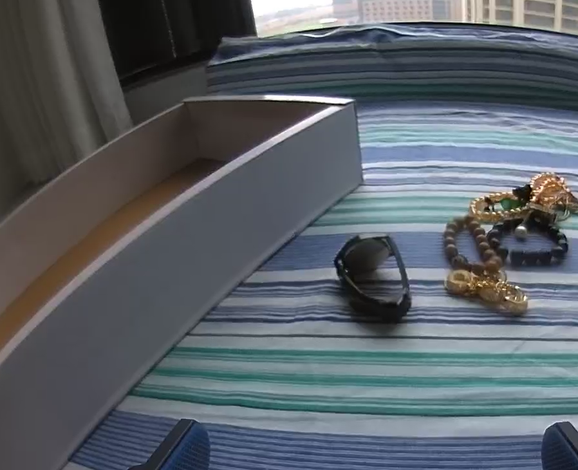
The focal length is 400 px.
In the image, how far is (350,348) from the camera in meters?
0.259

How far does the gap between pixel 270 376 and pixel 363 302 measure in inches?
3.32

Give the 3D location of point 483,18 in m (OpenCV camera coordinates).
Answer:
(0.377, -0.493, 0.695)

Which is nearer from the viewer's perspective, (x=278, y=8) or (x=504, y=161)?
(x=504, y=161)

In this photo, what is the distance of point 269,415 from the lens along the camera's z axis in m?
0.231

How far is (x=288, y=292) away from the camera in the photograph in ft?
1.051

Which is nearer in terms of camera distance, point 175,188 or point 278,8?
point 175,188

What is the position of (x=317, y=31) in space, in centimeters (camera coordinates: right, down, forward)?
(3.7, -42.2, 74.5)

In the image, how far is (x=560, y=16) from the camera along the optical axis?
622 millimetres

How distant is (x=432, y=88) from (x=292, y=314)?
21.07 inches

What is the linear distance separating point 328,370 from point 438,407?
77mm

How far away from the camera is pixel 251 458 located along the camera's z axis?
0.209m

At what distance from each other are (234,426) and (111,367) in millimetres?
102

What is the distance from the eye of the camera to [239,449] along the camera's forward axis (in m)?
0.215

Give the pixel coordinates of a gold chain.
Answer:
(486, 290)

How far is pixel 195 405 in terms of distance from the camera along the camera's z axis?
249mm

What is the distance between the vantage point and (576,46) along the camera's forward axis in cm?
53.5

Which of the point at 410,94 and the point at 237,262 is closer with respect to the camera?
the point at 237,262
